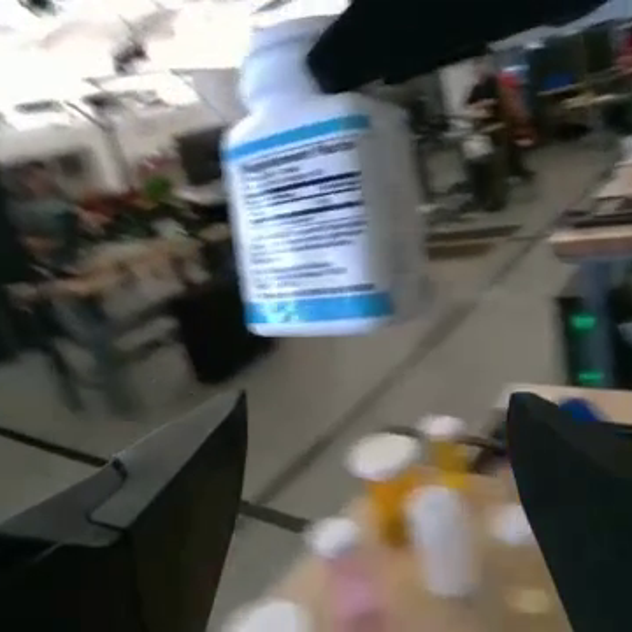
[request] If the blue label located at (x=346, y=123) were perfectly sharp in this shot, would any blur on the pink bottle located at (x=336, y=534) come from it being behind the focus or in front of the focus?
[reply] behind the focus
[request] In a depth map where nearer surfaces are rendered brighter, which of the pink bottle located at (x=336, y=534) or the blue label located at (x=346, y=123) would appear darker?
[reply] the pink bottle
